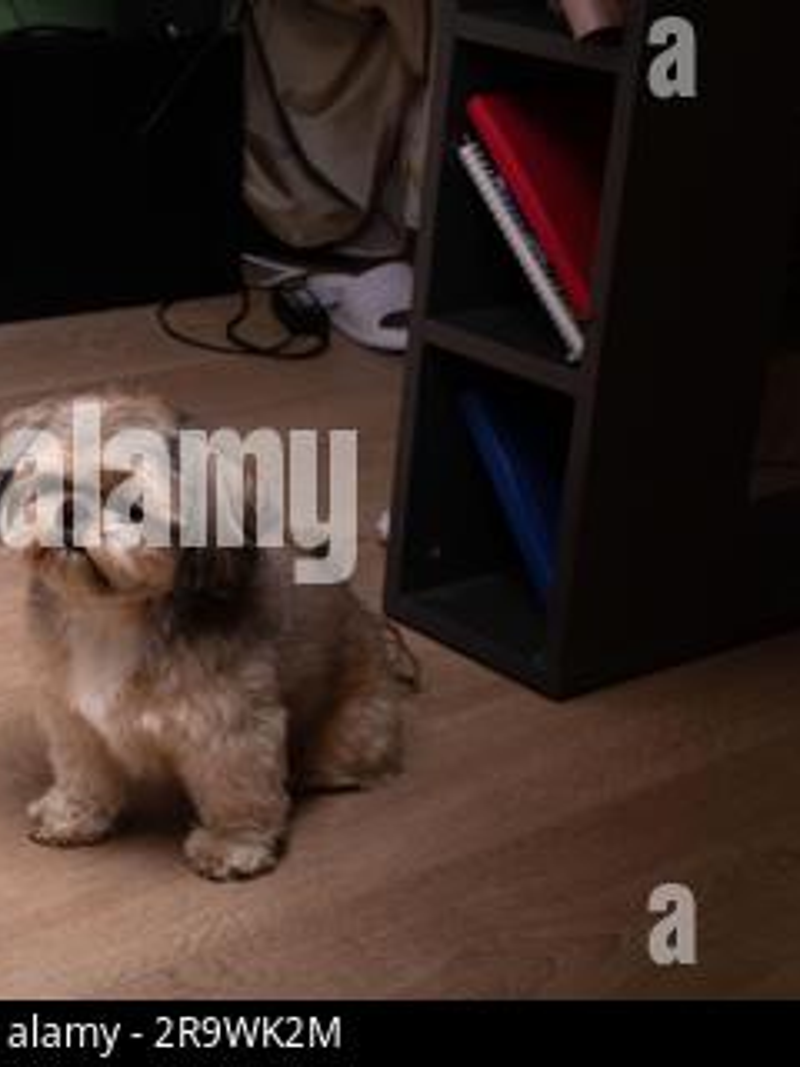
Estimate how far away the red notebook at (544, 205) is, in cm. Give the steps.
Opposite edges: (471, 95), (592, 308)
True size ≈ 22.0 cm
Apparent size = √((592 − 471)² + (308 − 95)²) = 245 px
Focal length ≈ 2100 px
Distance = focal length × true size ÷ apparent size = 2100 × 22.0 ÷ 245 = 188.6 cm
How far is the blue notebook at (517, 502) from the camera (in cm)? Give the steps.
Opposite edges: (467, 387), (550, 589)
True size ≈ 21.0 cm
Apparent size = √((550 − 467)² + (589 − 387)²) = 218 px
Distance = focal length × true size ÷ apparent size = 2100 × 21.0 ÷ 218 = 202.3 cm
